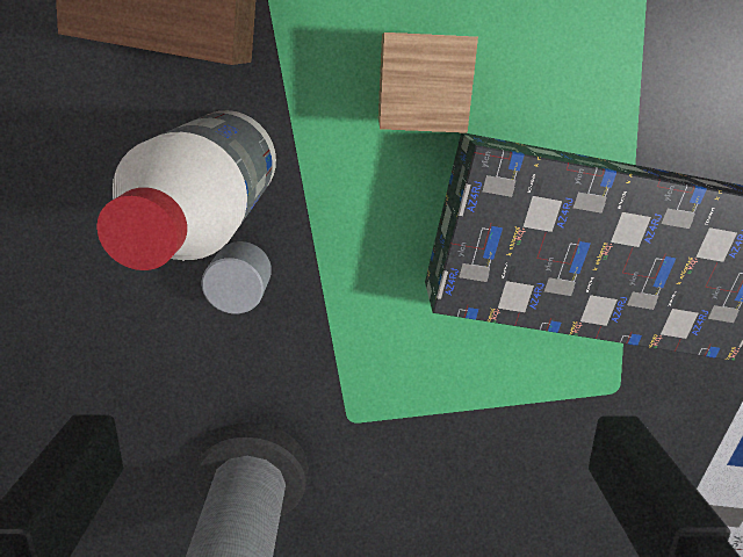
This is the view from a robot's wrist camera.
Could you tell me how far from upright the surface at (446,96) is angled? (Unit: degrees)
90°
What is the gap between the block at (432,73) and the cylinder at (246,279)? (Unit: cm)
11.8 cm
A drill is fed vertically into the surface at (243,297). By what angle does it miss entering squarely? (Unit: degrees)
0°
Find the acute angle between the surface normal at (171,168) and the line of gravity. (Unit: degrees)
62°
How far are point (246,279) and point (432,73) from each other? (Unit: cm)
16.7 cm
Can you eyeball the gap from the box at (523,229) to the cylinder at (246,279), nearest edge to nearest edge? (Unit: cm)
10.9 cm
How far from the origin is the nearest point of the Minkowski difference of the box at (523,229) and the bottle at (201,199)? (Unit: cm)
11.3 cm
